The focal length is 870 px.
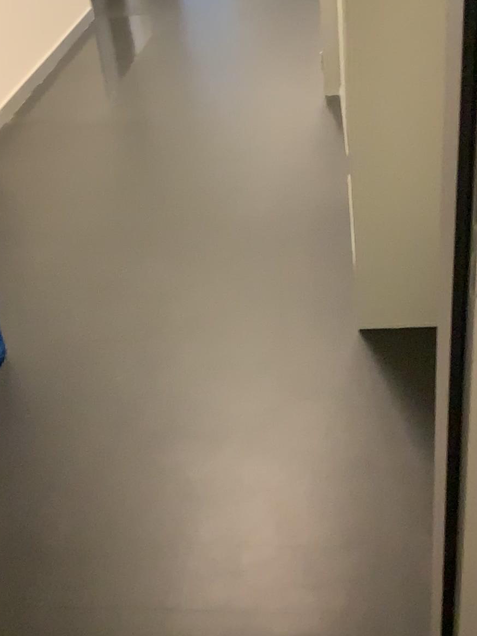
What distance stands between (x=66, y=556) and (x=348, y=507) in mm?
619

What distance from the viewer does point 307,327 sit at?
8.41 ft

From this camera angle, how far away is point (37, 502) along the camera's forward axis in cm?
204

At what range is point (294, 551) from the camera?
1.86 meters

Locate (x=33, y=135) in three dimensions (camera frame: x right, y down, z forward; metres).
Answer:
(-0.98, -0.88, 4.12)

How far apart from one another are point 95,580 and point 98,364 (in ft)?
2.57

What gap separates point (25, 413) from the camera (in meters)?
2.33

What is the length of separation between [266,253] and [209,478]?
107 centimetres

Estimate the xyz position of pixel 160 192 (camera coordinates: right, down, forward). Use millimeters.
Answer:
(-310, -499, 3434)

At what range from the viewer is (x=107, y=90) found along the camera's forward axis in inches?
179

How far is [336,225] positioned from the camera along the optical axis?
10.1ft

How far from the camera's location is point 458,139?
0.85m

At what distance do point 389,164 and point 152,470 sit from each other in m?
0.97

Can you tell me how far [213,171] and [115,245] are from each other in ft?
2.17

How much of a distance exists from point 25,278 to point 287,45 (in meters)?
2.63

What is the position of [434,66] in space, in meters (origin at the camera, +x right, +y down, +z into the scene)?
(0.44, -0.57, 1.97)

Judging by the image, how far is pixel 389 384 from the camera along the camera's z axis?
232 centimetres

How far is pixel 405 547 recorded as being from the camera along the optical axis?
183cm
